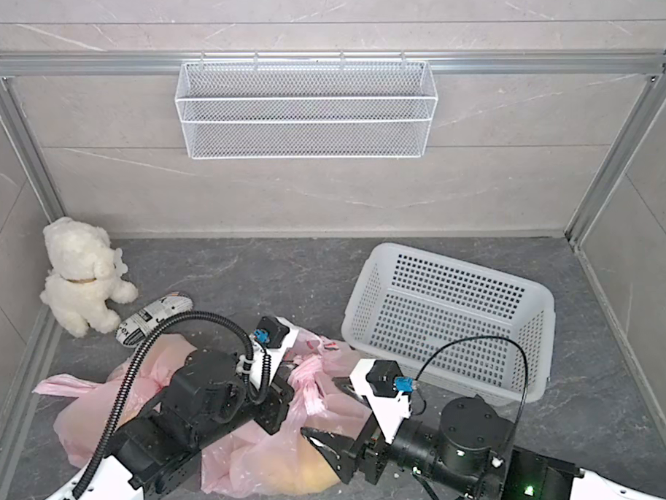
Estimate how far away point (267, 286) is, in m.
1.145
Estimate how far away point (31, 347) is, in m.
1.104
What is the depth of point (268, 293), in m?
1.131
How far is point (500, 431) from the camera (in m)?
0.509
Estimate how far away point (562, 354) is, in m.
1.038
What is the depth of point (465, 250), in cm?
120.8
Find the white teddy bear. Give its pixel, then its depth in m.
(83, 286), 0.997 m
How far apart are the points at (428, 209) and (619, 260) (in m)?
0.412
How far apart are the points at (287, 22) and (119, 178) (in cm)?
49.7
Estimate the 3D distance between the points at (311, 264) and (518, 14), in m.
0.605
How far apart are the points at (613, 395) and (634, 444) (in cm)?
9.0
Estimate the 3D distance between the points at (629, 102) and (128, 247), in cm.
107.8
